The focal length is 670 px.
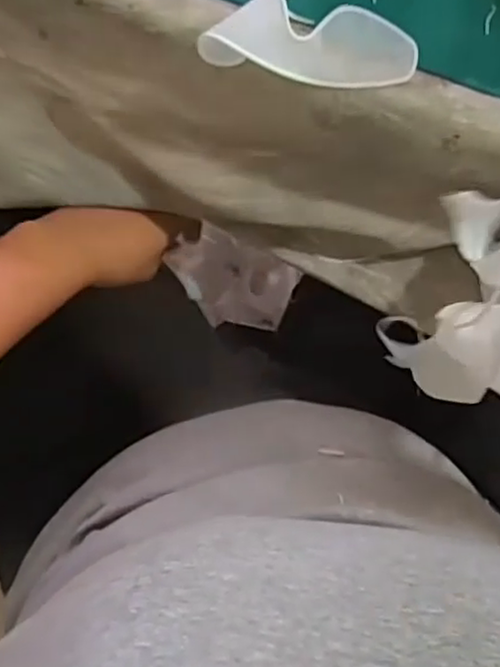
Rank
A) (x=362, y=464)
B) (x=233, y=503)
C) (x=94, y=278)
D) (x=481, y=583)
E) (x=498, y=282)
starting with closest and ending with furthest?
1. (x=481, y=583)
2. (x=498, y=282)
3. (x=233, y=503)
4. (x=362, y=464)
5. (x=94, y=278)

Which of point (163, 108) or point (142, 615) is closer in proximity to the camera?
point (142, 615)

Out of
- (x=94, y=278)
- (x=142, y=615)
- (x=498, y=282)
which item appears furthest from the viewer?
(x=94, y=278)

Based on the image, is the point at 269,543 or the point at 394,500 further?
the point at 394,500

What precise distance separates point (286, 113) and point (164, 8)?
3.25 inches

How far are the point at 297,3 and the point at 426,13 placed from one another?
70 mm

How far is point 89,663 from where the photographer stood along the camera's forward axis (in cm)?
20.0

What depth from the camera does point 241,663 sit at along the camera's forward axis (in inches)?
7.99

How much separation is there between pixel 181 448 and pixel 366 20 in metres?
0.254

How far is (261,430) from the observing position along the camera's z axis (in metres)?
0.380

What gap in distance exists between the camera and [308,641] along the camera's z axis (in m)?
0.212

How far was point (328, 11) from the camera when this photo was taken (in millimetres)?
351

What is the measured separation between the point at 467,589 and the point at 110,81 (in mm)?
321

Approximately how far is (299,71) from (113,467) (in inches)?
9.92

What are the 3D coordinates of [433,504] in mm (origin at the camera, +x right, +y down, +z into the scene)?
(96, 89, 347)

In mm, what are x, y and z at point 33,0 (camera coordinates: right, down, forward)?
(-114, -175, 358)

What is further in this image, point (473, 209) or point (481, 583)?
point (473, 209)

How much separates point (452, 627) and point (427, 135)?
249mm

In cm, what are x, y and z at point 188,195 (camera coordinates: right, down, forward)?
(-4.0, -8.9, 43.7)

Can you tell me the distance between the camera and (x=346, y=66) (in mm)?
340

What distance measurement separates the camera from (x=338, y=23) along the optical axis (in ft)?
1.153

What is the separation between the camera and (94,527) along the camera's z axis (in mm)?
379

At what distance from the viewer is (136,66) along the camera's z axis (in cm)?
37.9
